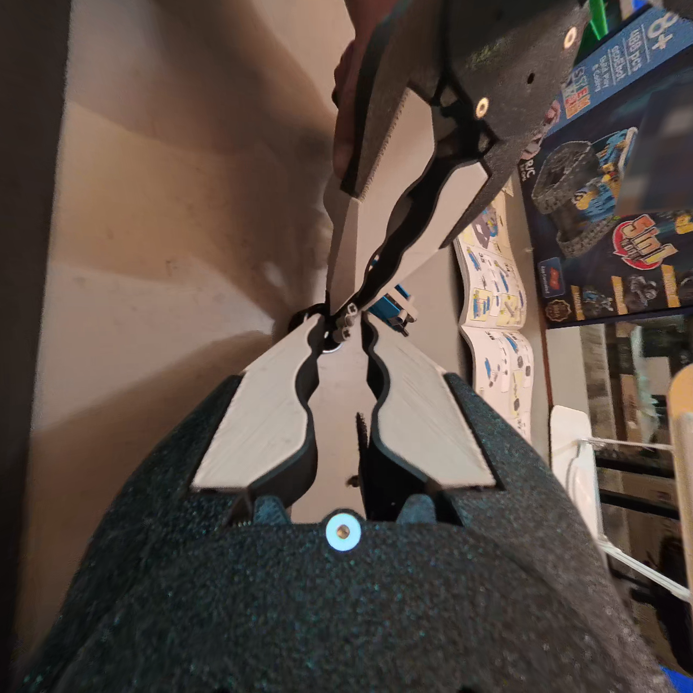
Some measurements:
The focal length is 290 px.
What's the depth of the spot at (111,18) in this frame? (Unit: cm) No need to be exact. roughly 14 cm
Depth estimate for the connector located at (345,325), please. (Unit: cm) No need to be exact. roughly 16 cm
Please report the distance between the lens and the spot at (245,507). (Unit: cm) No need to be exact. roughly 6 cm
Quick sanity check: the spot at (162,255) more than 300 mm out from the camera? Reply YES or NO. NO
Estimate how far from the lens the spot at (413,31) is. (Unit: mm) roughly 95 mm
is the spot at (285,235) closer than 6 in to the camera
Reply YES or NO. NO
